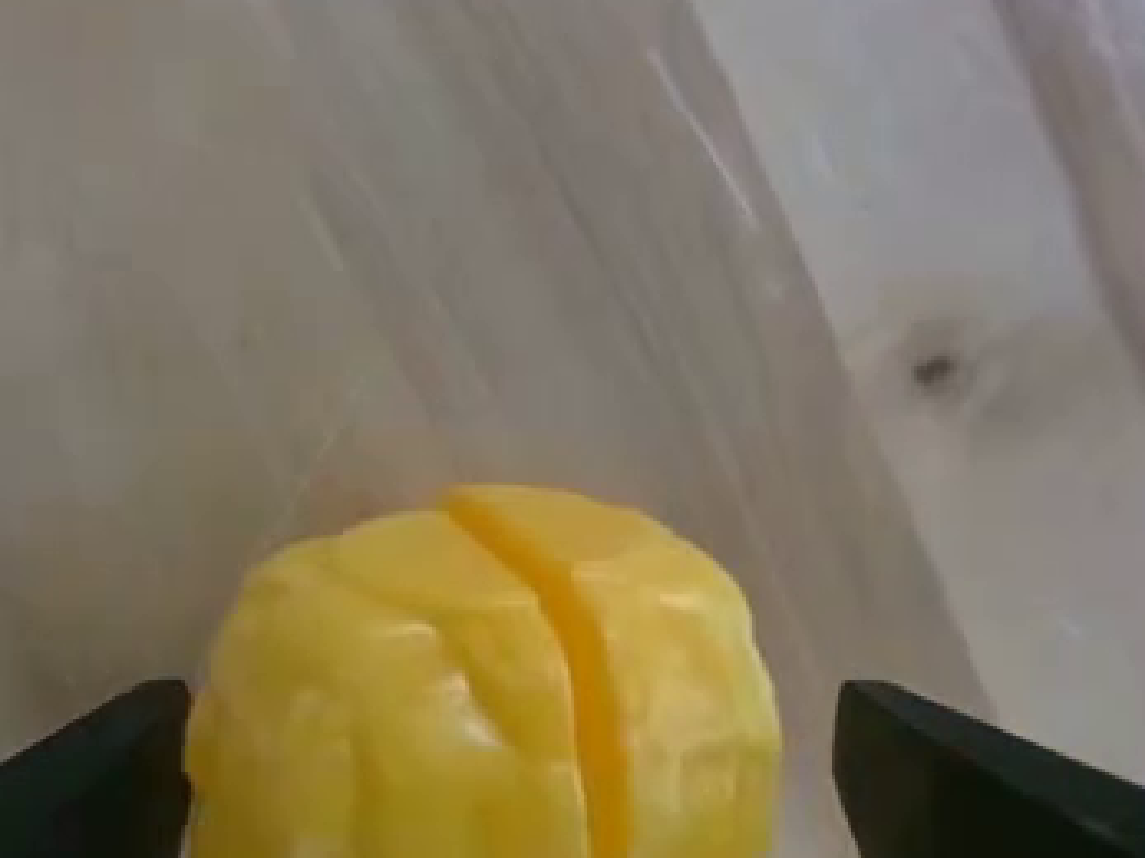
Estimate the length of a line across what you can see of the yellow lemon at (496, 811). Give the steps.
Physical size: about 5.0 cm
Opposite edges: (193, 811), (773, 811)
Size in pixels = 773 - 193 = 580 px
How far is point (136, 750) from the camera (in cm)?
9.1
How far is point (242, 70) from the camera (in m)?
0.103
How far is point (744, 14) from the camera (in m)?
0.110
